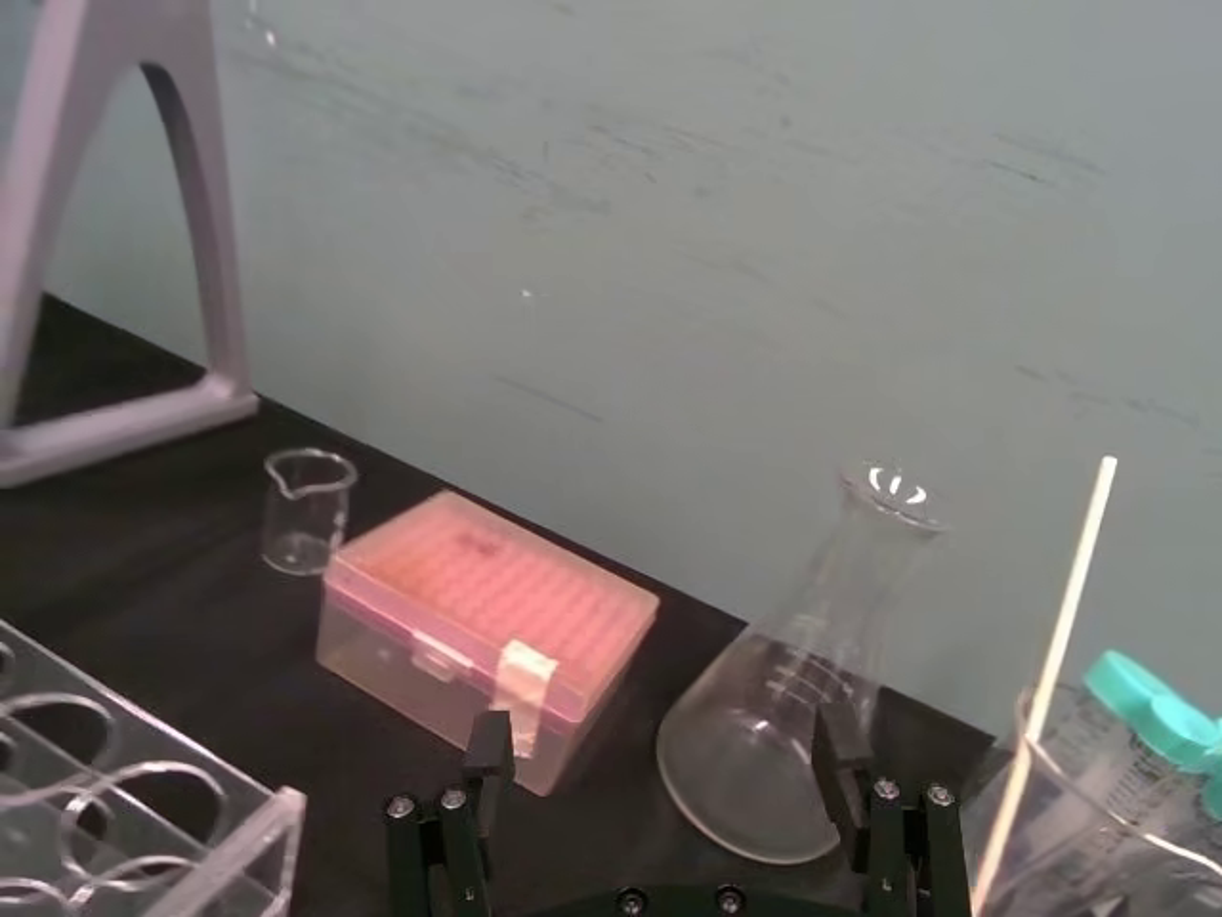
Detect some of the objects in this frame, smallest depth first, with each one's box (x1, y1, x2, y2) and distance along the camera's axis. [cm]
1. pink pipette tip box: [317, 493, 659, 795], 28.6 cm
2. light purple plastic stand: [0, 0, 258, 487], 29.7 cm
3. glass erlenmeyer flask: [657, 464, 943, 864], 30.1 cm
4. small glass beaker: [262, 447, 357, 575], 33.5 cm

